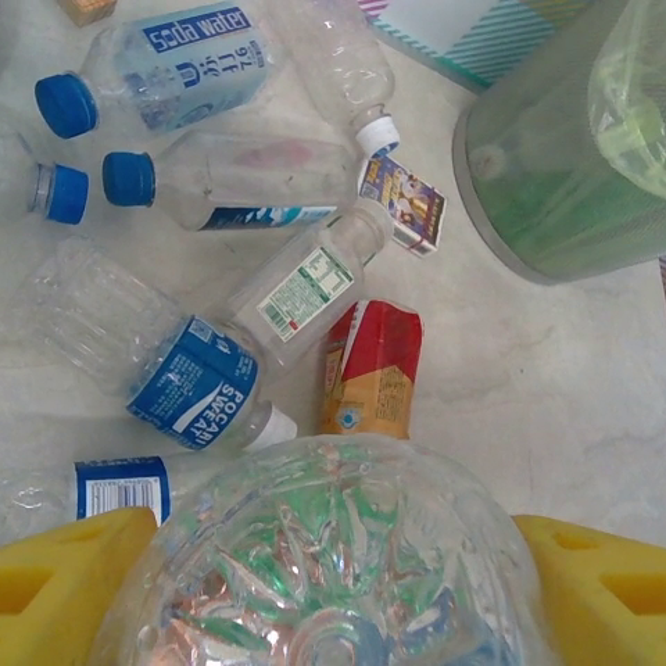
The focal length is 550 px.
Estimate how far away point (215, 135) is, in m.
0.326
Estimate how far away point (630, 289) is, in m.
0.655
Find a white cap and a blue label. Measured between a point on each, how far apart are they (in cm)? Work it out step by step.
White cap: at (378, 138), depth ≈ 41.9 cm
Blue label: at (201, 385), depth ≈ 27.4 cm
Difference in the image plane ≈ 20.4 cm
Depth difference = 41.9 − 27.4 = 14.5 cm
Total distance = √(difference in the image plane² + depth difference²) = √(20.4² + 14.5²) = 25.0 cm
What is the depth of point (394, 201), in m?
0.444
